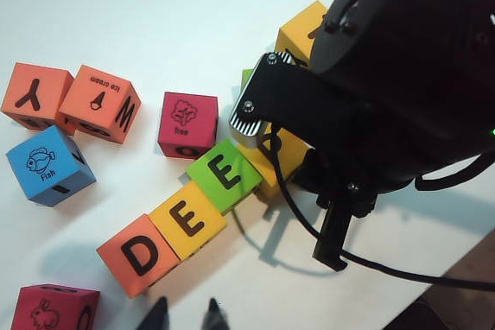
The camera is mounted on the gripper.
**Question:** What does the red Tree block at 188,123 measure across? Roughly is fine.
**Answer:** Around 5 centimetres.

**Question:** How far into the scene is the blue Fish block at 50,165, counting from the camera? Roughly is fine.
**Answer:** Around 35 centimetres.

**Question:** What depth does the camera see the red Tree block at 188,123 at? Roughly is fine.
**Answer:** Around 36 centimetres.

